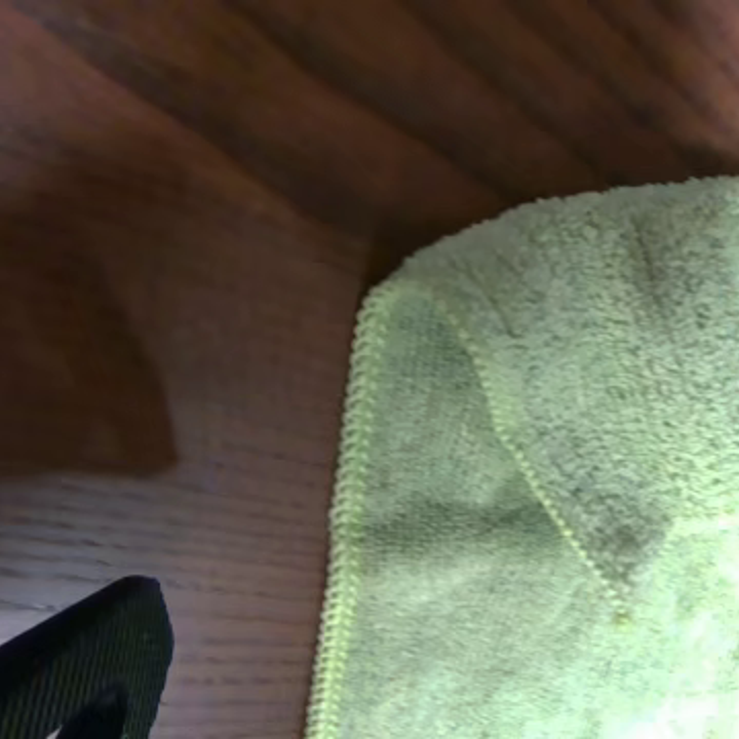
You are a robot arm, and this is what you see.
Looking at the gripper, is the cloth located at (713, 382) off to its left or its right?
=> right
Estimate how far from the lens the cloth located at (713, 382) is.
=> 16.4 cm
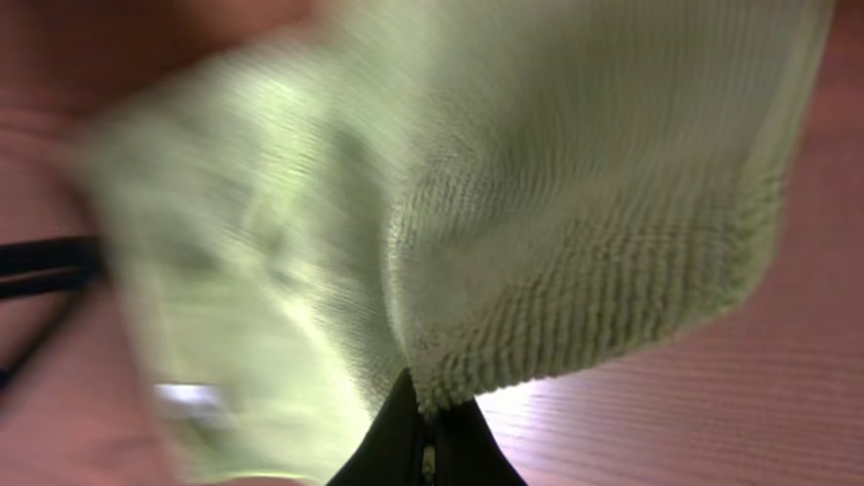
Looking at the gripper, is the cloth located at (456, 191) off to its left or its right?
=> right
Estimate how far from the lens the cloth located at (456, 191) is.
=> 18.4 cm
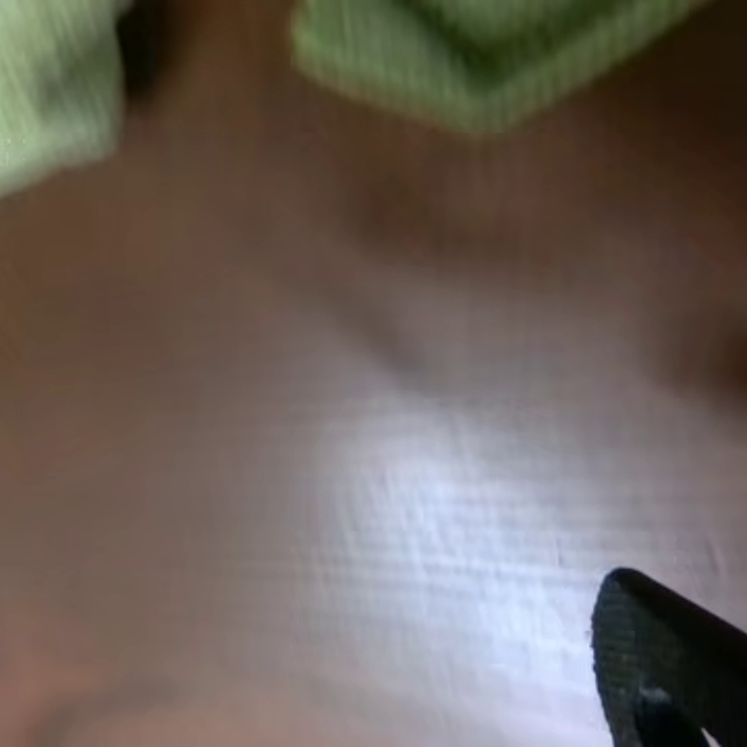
Looking at the gripper, is the cloth located at (463, 63) off to its left or its right?
=> right
Estimate how far from the lens the cloth located at (463, 63) is.
=> 11.1 cm
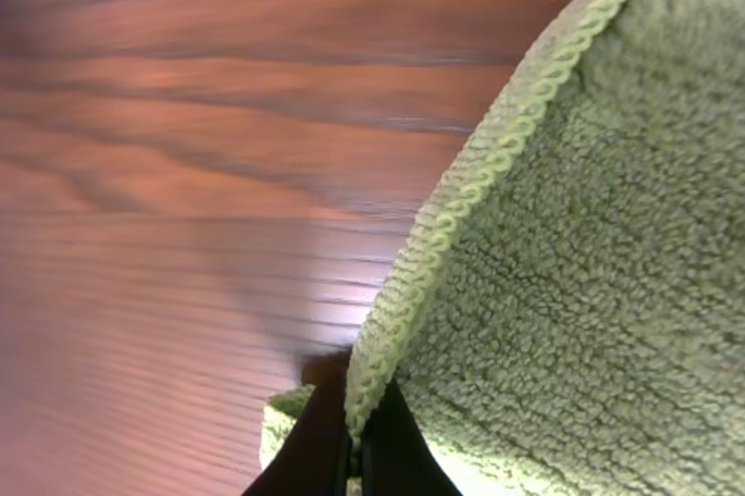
Looking at the gripper, is the cloth located at (599, 330) off to its left or its right?
=> right
Estimate how far from the lens the cloth located at (599, 330) is.
=> 9.0 cm
